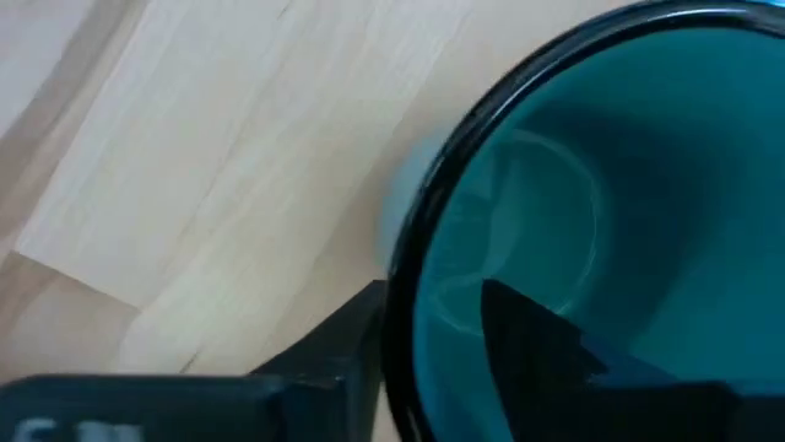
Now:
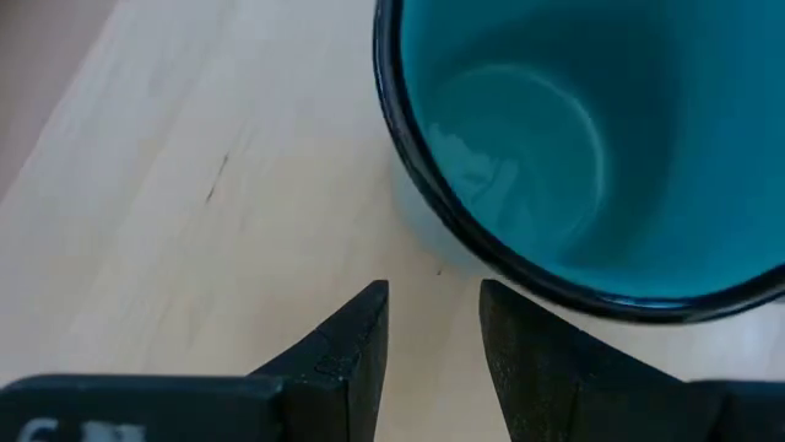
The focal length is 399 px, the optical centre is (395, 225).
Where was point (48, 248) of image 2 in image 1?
out of view
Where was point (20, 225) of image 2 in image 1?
out of view
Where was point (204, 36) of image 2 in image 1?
out of view
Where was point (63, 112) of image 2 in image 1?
out of view
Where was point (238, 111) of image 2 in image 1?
out of view
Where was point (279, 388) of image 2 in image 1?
on the gripper
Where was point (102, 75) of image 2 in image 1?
out of view
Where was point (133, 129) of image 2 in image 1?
out of view
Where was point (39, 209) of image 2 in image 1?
out of view
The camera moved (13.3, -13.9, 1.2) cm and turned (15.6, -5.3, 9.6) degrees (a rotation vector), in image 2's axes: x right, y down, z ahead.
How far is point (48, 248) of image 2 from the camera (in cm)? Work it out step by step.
In image 1: out of view, so can't triangulate
Depth by eye ≈ 15.9 cm
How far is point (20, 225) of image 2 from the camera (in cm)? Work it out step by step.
In image 1: out of view, so can't triangulate
Depth by eye ≈ 16.0 cm
